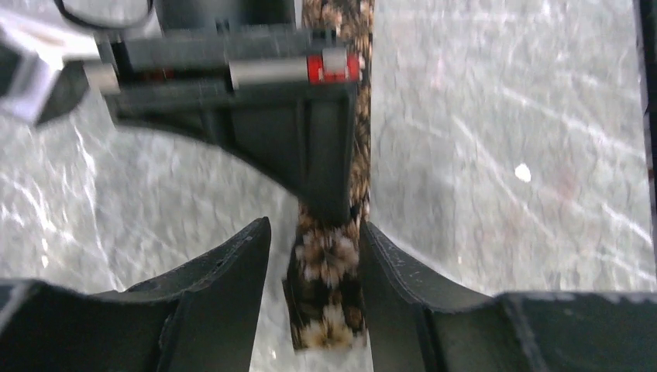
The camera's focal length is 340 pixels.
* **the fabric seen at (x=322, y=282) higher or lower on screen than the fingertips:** lower
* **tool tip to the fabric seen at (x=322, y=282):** 3.2cm
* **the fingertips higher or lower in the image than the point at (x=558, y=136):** lower
